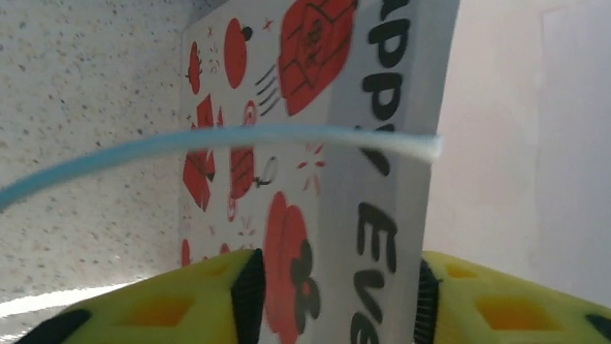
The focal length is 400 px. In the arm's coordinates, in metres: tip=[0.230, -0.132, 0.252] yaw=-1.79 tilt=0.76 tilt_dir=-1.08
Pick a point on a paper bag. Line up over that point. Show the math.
Paper bag: at (341, 39)
Where the gripper would land: (142, 167)
Offset right in the picture ~ 0.022 m
Offset up in the picture ~ 0.060 m
Picture right, in the arm's axes = (cos(yaw), sin(yaw)) = (cos(-1.79), sin(-1.79)) = (-0.217, -0.976)
Picture up, in the arm's axes = (-sin(yaw), cos(yaw)) = (0.976, -0.217)
Move = offset right * picture right + offset up * picture up = 0.022 * (-0.217, -0.976) + 0.060 * (0.976, -0.217) = (0.054, -0.034) m
New position = tip + move = (0.230, -0.132) + (0.054, -0.034) = (0.284, -0.166) m
Length of the move = sqrt(0.054**2 + (-0.034)**2) = 0.064 m
Lined up to begin with (within 0.02 m)? 0.064 >= 0.02, so no
